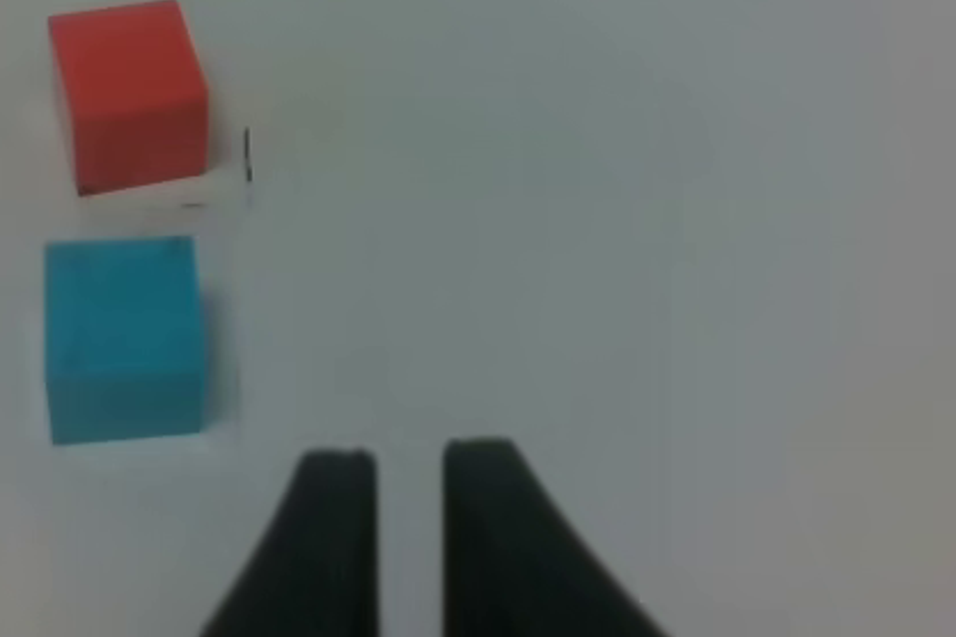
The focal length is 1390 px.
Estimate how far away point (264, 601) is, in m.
0.09
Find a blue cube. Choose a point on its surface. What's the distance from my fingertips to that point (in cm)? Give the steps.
Where the fingertips would meet: at (380, 512), depth: about 12.0 cm
Blue cube: at (124, 305), depth: about 36.4 cm
Ahead = object depth - fingertip depth = 36.4 - 12.0 = 24.4 cm
Right of the fingertips: about -6.1 cm
Down from the fingertips: about 0.7 cm
Distance = sqrt(ahead^2 + right^2 + down^2) = sqrt(24.4^2 + (-6.1)^2 + 0.7^2) = 25.2 cm
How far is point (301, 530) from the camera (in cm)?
10.0
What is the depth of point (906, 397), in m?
0.42
